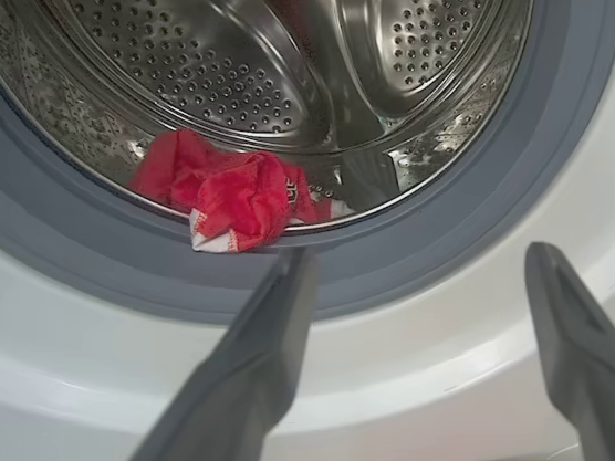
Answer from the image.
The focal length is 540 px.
Please report the distance between the lens and the spot at pixel (x=522, y=409). No need to be exact.

about 38 cm

camera to the spot at pixel (x=52, y=444) longer than camera to the spot at pixel (x=315, y=121)? Answer yes or no.

no

Which of the spot at pixel (x=169, y=280) and the spot at pixel (x=442, y=49) is at the front, depth-wise?

the spot at pixel (x=169, y=280)

What depth would a depth sensor at the camera report for the spot at pixel (x=312, y=219)? No need to be exact.

about 40 cm

Any idea how far the spot at pixel (x=52, y=444) is from the spot at pixel (x=442, y=49)? No need to be exact.

about 51 cm

Between the spot at pixel (x=169, y=280) and the spot at pixel (x=315, y=121), how far is it? No need to be exact.

about 37 cm

